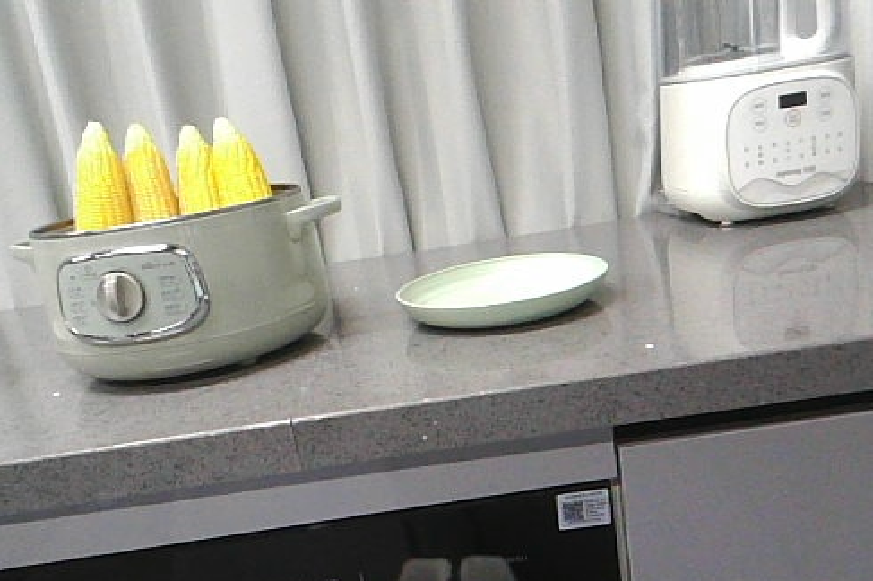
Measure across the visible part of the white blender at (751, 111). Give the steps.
Actual span ≈ 22.1 cm
Endpoints: (660, 111), (857, 111)
Span in the image = 857 - 660 = 197 px
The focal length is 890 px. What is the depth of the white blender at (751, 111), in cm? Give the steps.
Depth = focal length × actual span / span in the image = 890 × 22.1 / 197 = 99.8 cm
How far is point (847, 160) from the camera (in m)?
1.005
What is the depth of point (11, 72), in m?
1.167
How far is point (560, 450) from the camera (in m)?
0.655
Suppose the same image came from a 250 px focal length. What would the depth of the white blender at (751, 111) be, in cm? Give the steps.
Depth = focal length × actual span / span in the image = 250 × 22.1 / 197 = 28.0 cm
